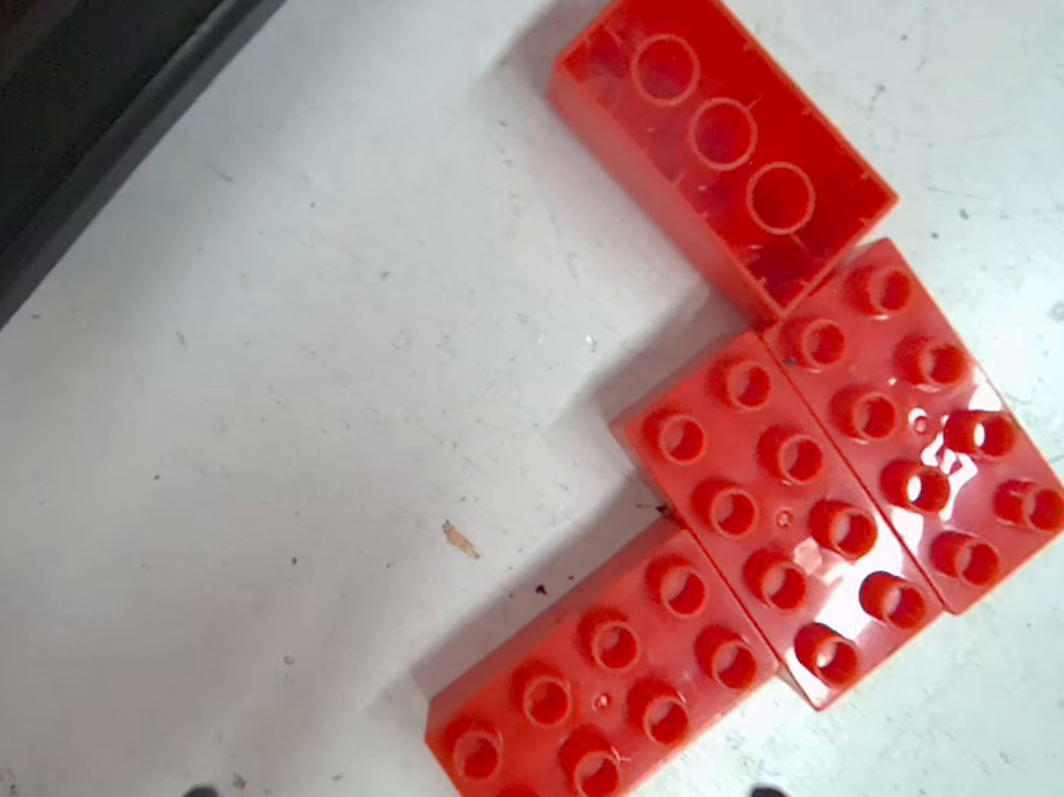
Q1. Starting from the centre of the picture, which direction leads away from the red lego located at <922, 424>, right or left?
A1. Left

Q2. With x increasing to the right across the image, is the x-coordinate of the red lego located at <922, 424> greater than that of the small red plastic brick located at <676, 97>?
A2. Yes

